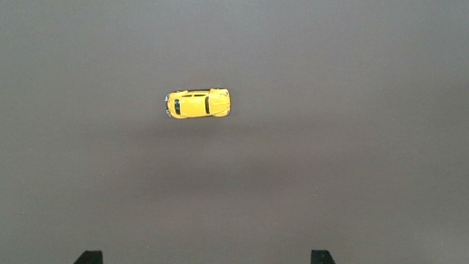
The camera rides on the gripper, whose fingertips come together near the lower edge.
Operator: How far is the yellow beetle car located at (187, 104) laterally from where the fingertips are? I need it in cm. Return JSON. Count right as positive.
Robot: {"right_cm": -6.1}
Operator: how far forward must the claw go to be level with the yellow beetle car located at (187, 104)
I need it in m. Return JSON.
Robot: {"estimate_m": 0.427}
